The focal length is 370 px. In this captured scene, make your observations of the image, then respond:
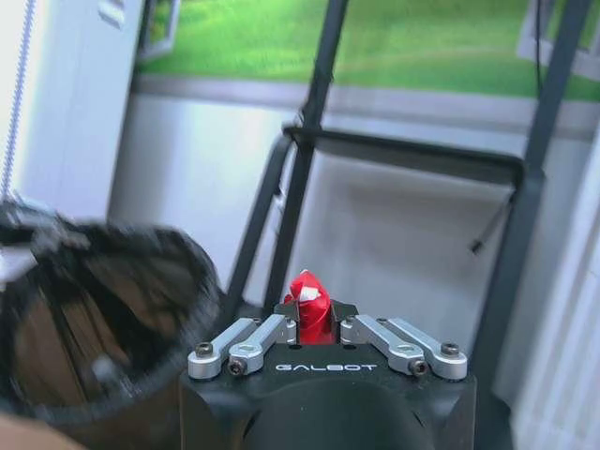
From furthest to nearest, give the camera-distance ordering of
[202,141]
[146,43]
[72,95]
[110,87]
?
[146,43] → [202,141] → [110,87] → [72,95]

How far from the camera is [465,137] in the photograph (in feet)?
2.97

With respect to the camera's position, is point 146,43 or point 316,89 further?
point 146,43

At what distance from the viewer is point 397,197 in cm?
98.2

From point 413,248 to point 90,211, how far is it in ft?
3.17

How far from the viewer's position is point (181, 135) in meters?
1.37

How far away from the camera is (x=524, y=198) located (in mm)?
638

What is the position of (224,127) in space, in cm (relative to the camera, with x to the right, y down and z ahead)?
(-24.6, -34.4, 126.8)

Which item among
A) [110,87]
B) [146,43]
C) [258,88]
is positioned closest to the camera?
[110,87]

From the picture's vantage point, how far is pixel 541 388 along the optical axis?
695 millimetres

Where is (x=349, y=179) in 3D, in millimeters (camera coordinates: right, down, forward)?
(152, -136, 1048)

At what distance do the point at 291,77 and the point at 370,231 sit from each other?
54.4cm

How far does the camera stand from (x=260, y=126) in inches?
47.14

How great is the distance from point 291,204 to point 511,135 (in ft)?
1.83

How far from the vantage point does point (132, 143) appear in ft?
4.92

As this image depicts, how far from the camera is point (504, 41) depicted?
86.7 cm

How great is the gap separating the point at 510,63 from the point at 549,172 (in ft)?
0.90

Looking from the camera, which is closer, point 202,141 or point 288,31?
point 288,31

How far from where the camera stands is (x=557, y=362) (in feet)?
2.24

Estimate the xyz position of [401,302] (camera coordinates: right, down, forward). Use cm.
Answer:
(28.1, 20.0, 97.3)

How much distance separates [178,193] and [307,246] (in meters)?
0.57

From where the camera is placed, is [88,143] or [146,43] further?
[146,43]

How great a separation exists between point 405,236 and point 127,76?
37.68 inches
